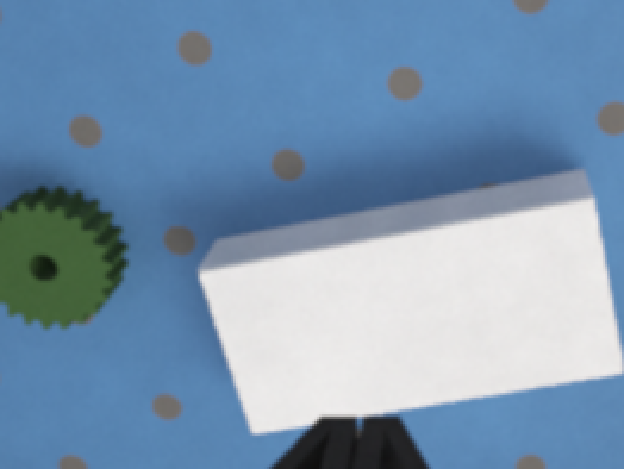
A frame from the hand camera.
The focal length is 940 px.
the point at 41,436 farther than the box at 415,303 by	6.6 cm
the gear at 60,236 z distance from camera	27.8 cm
measured depth of the point at 263,251	26.7 cm
camera depth of the point at 472,358	26.4 cm
the point at 394,134 camera range	26.5 cm
